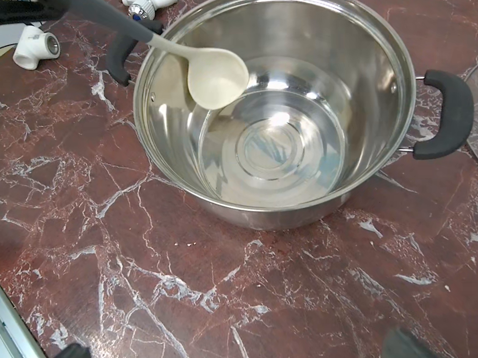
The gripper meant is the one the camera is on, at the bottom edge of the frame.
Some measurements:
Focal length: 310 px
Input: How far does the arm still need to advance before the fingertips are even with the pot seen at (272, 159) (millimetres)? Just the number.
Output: 288
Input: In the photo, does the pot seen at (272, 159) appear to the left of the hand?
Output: no
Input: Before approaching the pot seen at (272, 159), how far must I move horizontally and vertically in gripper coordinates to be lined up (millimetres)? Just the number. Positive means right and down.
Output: [43, 72]
